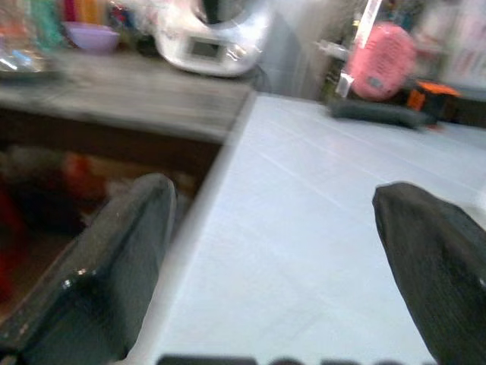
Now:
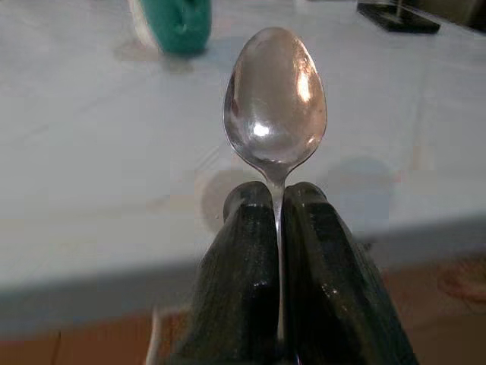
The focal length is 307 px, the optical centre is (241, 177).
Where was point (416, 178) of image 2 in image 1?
out of view
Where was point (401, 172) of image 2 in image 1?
out of view
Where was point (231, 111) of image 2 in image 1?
out of view
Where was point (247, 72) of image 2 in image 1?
out of view
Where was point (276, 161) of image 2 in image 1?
out of view
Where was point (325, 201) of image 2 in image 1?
on the gripper
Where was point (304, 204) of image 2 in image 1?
on the gripper
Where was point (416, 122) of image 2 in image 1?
out of view
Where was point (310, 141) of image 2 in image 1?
out of view
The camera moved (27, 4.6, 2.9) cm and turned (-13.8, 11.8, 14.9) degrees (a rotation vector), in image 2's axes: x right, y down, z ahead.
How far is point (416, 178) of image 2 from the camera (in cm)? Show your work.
Same point in image 1: out of view, so can't triangulate
Estimated depth ≈ 18.2 cm
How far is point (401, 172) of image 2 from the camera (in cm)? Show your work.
Same point in image 1: out of view, so can't triangulate
Estimated depth ≈ 18.5 cm
